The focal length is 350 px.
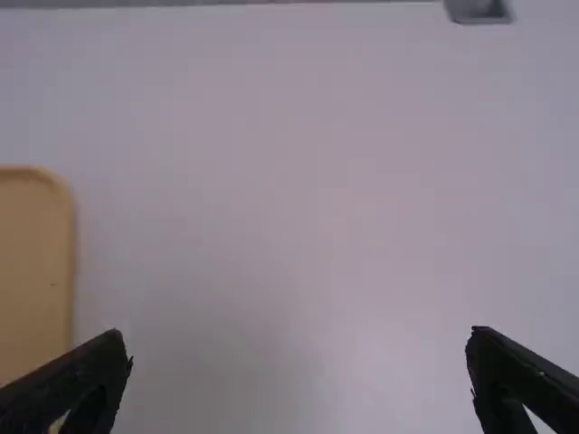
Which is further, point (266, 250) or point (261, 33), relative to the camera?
point (261, 33)

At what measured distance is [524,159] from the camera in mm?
286

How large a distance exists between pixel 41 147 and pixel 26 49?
0.296ft

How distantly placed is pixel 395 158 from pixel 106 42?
248 millimetres

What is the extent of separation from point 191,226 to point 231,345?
0.082 metres

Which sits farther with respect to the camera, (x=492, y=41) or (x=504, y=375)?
(x=492, y=41)

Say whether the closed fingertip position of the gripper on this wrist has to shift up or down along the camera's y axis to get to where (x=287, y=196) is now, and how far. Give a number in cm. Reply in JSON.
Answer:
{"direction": "up", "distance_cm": 5.1}

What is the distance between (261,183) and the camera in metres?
0.253

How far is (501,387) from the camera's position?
3.16 inches

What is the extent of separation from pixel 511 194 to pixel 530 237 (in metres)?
0.035

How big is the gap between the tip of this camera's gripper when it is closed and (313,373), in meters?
0.134

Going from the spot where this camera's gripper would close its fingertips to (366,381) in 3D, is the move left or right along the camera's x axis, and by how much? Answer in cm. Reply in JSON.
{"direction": "right", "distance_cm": 4.2}

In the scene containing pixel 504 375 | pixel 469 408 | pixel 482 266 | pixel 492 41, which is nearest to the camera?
pixel 504 375

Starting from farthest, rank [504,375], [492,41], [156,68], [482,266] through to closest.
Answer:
1. [492,41]
2. [156,68]
3. [482,266]
4. [504,375]

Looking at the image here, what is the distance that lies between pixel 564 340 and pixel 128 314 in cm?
28.7

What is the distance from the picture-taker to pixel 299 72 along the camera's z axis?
0.955 ft

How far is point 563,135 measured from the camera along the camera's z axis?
0.982 feet

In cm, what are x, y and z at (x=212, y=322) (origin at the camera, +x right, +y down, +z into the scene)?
(-5.3, 6.3, 21.8)

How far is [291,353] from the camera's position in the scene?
217 millimetres

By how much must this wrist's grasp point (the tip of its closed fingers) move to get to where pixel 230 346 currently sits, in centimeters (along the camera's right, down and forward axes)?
(-4.1, 4.3, 12.0)

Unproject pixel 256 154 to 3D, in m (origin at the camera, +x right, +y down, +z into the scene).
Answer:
(-0.030, -0.049, 0.260)

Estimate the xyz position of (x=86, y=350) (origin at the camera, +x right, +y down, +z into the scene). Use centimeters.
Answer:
(-4.7, 2.9, 7.8)

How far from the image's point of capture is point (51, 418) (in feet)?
0.218

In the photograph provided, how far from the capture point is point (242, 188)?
0.821 feet

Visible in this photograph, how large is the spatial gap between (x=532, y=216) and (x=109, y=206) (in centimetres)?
30.9

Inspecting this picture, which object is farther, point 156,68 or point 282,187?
point 156,68

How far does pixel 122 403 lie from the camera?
0.651 ft
